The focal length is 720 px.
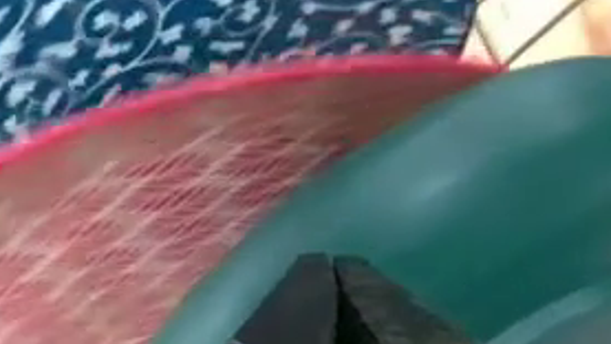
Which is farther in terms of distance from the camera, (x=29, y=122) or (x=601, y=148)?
(x=29, y=122)

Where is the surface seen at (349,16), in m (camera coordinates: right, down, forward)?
(0.012, -0.043, 0.199)

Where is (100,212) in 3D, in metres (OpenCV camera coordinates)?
(-0.037, 0.007, 0.126)

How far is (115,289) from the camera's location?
0.14 metres

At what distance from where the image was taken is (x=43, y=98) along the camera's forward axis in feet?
0.60

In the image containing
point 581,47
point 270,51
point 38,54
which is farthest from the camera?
point 581,47

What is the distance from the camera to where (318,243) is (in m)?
0.12

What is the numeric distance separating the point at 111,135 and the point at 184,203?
0.070 feet

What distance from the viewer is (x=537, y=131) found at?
126 millimetres

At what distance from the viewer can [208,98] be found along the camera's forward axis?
114mm

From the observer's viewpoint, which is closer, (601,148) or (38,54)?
(601,148)

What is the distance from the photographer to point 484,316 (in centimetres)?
12.7

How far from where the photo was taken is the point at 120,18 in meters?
0.18

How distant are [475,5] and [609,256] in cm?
9.8

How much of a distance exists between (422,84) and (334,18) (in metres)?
0.07

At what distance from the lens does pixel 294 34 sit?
19.7 cm

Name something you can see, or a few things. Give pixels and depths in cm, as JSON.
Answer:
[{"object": "red plate", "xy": [29, 318], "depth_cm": 14.2}, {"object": "dark green bowl", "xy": [552, 232], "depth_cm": 12.8}, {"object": "blue patterned plate", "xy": [87, 1], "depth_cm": 16.9}]

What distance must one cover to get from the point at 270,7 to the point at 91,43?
0.05m
